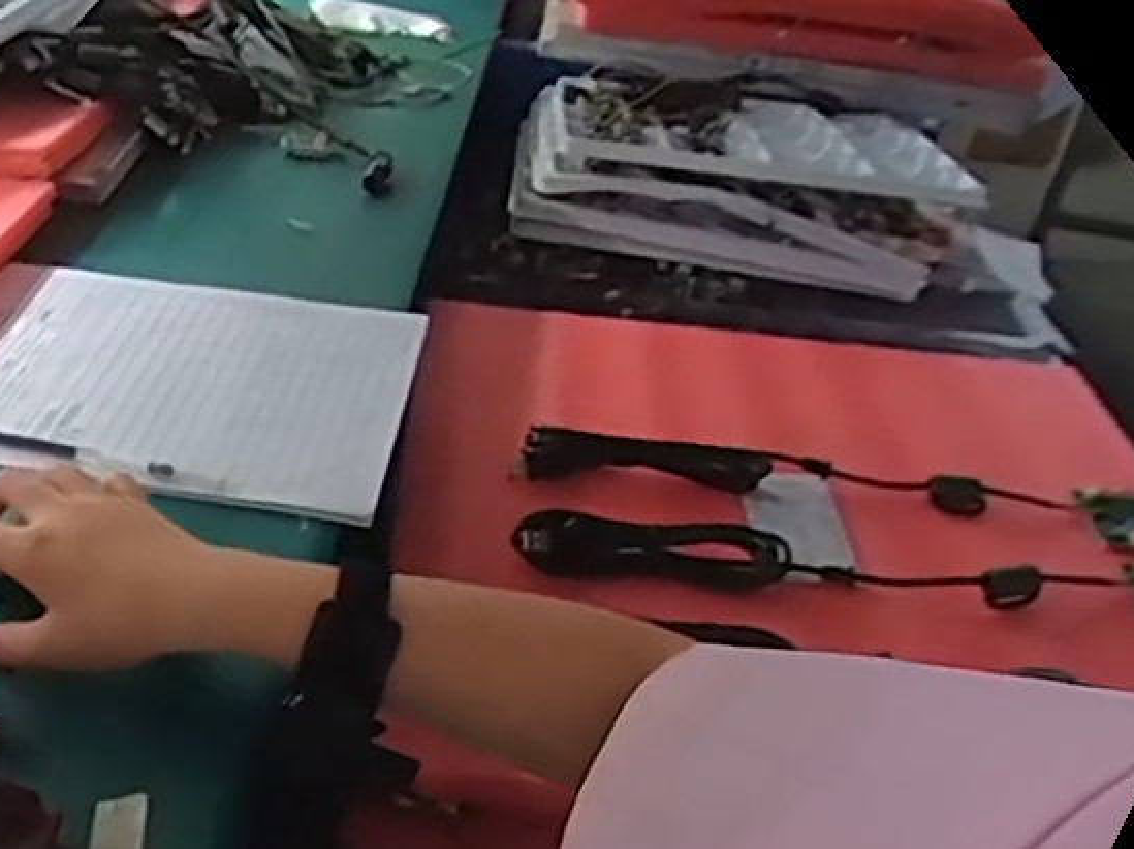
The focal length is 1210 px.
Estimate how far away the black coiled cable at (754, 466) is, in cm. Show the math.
Endpoints: (518, 459), (1070, 504)
Physical size: about 35.0 cm
Size in the image = sqrt((1070 - 518)^2 + (504 - 459)^2) = 554 px
Depth = focal length * physical size / size in the image = 1210 * 35.0 / 554 = 76.4 cm
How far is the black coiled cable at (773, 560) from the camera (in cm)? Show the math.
Endpoints: (512, 530), (1125, 583)
Physical size: about 35.5 cm
Size in the image = sqrt((1125 - 512)^2 + (583 - 530)^2) = 615 px
Depth = focal length * physical size / size in the image = 1210 * 35.5 / 615 = 69.8 cm
